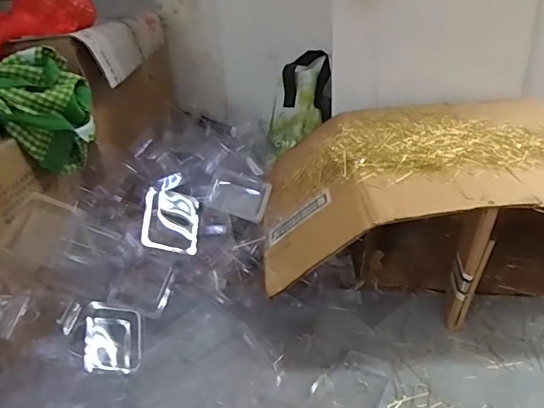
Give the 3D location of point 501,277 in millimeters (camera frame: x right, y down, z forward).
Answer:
(365, 116, 760)

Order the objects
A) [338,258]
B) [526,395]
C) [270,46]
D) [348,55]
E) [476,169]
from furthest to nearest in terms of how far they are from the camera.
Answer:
1. [270,46]
2. [348,55]
3. [338,258]
4. [476,169]
5. [526,395]

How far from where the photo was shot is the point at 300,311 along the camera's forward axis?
73.0 cm

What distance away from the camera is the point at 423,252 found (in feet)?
2.854

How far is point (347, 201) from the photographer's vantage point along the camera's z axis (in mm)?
636

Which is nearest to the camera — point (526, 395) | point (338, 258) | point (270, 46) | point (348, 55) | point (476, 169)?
point (526, 395)

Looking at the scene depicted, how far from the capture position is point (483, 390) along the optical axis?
1.896 ft

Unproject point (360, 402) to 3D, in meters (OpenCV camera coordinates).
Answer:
(0.105, 0.233, 0.568)

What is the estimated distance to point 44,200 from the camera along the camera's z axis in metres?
0.693

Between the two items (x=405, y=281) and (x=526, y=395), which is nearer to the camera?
(x=526, y=395)

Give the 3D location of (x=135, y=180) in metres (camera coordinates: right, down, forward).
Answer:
(-0.221, -0.038, 0.799)

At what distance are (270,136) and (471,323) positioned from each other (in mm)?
512

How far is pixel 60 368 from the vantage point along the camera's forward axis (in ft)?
1.929

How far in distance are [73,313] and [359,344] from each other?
1.237 feet

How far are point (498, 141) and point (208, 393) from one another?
53.8 centimetres

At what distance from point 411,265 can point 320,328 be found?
0.240 meters

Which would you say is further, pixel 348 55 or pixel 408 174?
pixel 348 55

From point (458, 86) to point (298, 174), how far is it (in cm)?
35.4

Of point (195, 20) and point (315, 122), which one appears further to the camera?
point (195, 20)

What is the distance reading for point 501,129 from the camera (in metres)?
0.755

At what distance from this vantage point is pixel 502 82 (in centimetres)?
86.9

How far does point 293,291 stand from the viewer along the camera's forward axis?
73.9 centimetres

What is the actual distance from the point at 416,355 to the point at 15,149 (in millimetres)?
593
